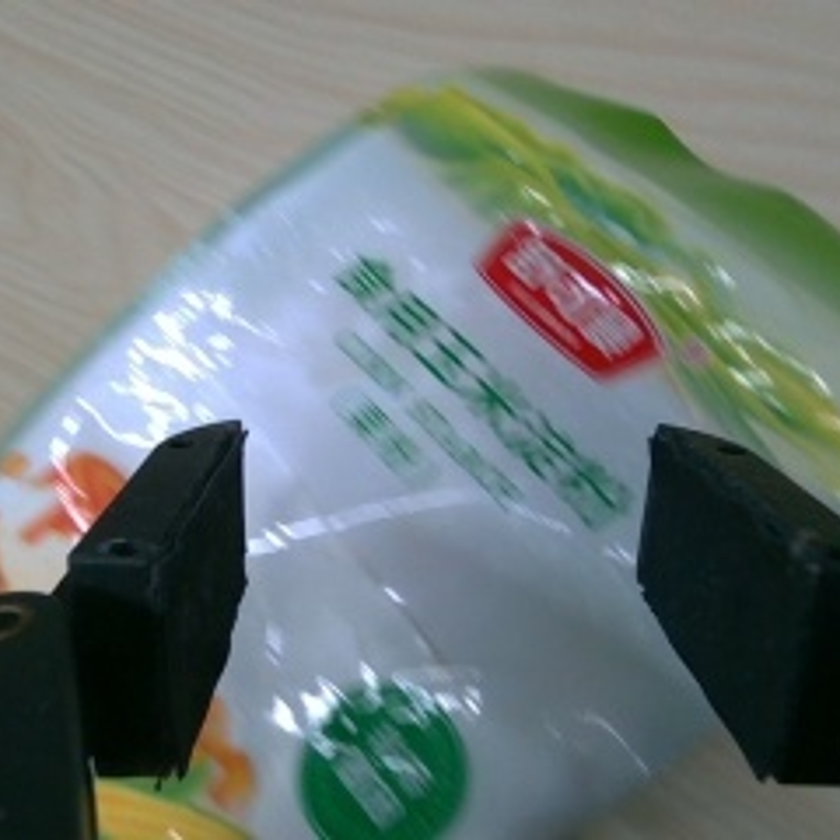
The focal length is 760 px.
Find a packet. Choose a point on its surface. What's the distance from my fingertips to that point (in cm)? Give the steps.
Where the fingertips would meet: pixel (430, 464), depth ~ 11.2 cm
Packet: pixel (502, 288), depth ~ 14.8 cm
Ahead = object depth - fingertip depth = 14.8 - 11.2 = 3.6 cm
Right of the fingertips ~ 1.7 cm
Down from the fingertips ~ -3.2 cm
Total distance = sqrt(ahead**2 + right**2 + down**2) = sqrt(3.6**2 + 1.7**2 + (-3.2)**2) = 5.1 cm
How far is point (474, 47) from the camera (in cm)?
21.3
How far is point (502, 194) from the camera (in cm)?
15.8
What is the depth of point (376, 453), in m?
0.14
